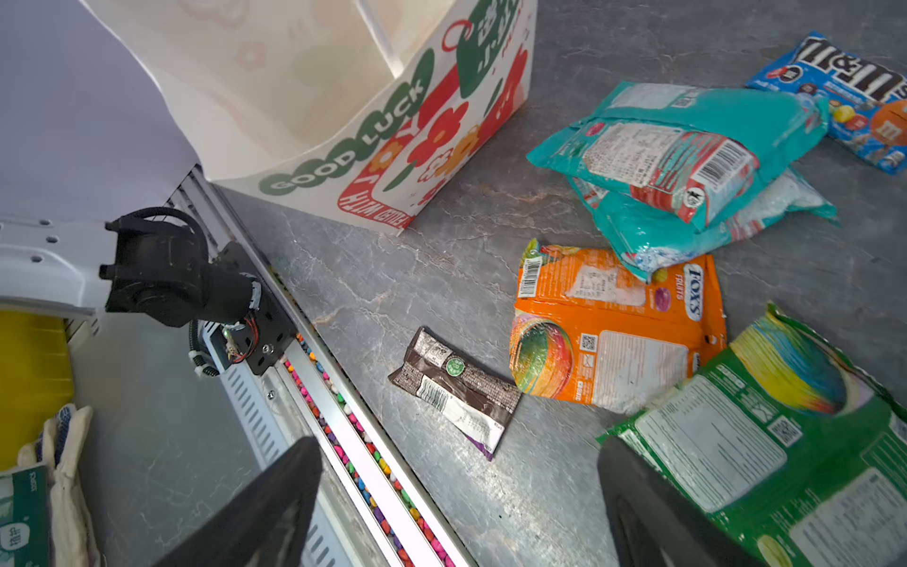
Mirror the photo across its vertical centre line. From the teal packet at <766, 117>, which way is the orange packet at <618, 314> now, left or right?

right

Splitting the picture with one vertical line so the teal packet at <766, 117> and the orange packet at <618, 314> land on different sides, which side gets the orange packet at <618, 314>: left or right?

left

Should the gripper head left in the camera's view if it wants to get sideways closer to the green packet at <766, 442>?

no

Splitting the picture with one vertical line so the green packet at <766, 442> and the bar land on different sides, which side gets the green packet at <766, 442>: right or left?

right

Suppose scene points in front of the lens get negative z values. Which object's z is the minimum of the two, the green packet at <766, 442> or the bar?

the bar

